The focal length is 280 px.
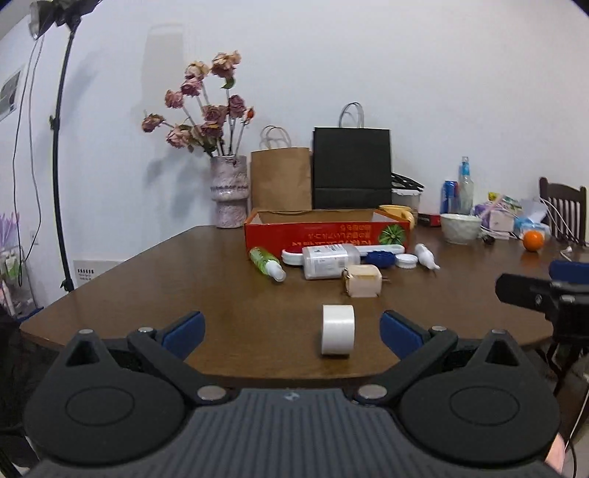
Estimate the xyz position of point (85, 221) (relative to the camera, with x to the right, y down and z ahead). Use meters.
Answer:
(-0.976, -0.110, 1.012)

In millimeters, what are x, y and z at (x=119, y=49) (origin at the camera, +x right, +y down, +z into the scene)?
(-801, -899, 821)

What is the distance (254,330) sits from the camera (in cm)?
27.3

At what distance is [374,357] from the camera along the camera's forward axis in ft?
0.719

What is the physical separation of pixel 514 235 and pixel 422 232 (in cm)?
32.7

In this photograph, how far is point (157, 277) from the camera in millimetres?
431

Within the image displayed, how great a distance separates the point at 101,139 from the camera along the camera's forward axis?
0.925m

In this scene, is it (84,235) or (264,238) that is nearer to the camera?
(264,238)

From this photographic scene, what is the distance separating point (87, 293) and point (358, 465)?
1.516 ft

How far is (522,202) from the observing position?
0.737m

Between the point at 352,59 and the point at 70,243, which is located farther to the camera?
the point at 70,243

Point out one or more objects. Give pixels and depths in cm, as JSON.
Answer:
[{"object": "desk", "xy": [147, 291], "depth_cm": 37.0}]

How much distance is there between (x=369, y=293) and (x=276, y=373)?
0.589 ft

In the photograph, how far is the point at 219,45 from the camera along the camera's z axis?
83.0cm

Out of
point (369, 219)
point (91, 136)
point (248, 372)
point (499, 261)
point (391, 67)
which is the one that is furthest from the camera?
point (91, 136)

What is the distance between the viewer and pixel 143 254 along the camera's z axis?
0.577 m

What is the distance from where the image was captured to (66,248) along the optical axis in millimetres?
1047

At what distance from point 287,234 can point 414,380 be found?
0.449 meters
